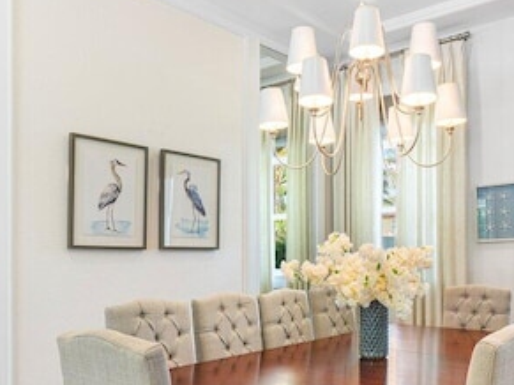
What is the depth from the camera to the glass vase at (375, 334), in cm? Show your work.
Edge pixels: (374, 300), (373, 361)
Actual span across the line of sight ≈ 26.9 cm
Span in pixels = √((374 − 373)² + (361 − 300)²) = 61 px
Focal length ≈ 570 px
Depth = focal length × actual span ÷ span in pixels = 570 × 26.9 ÷ 61 = 251.4 cm
